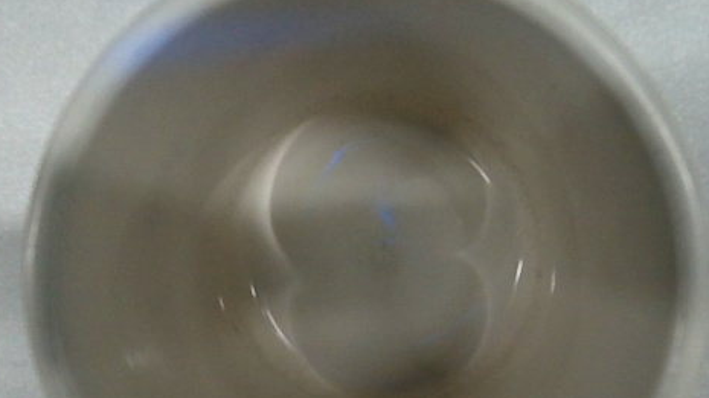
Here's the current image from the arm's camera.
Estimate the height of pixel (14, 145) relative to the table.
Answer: 0 mm
